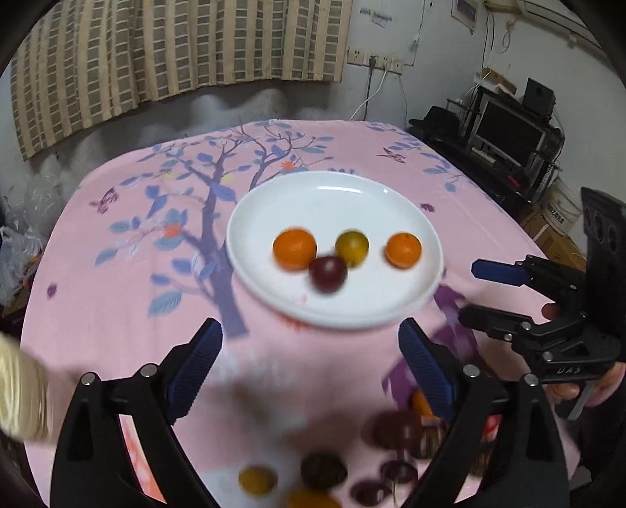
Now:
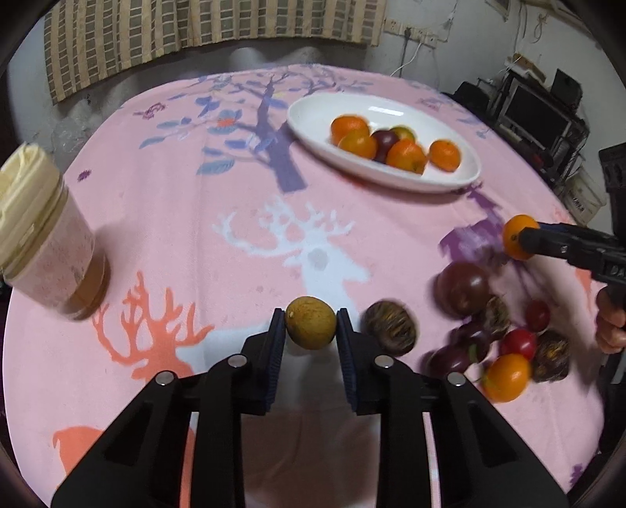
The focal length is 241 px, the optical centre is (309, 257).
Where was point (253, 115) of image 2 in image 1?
[198, 219]
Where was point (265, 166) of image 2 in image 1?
[210, 302]
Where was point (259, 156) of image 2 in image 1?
[204, 287]
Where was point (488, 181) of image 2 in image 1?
[453, 263]
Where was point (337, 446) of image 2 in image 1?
out of view
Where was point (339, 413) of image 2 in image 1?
out of view
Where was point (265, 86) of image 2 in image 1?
[214, 164]
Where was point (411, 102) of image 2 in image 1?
[373, 158]
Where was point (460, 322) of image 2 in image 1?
[395, 451]
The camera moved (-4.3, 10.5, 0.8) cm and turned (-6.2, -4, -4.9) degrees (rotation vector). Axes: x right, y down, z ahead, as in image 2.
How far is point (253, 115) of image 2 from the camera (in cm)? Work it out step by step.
Match in image 1: (198, 219)
Lens distortion: too large to triangulate
Depth ≈ 29.7 cm
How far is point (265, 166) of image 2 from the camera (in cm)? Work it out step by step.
Match in image 1: (210, 302)
Lens distortion: too large to triangulate
Depth ≈ 22.7 cm
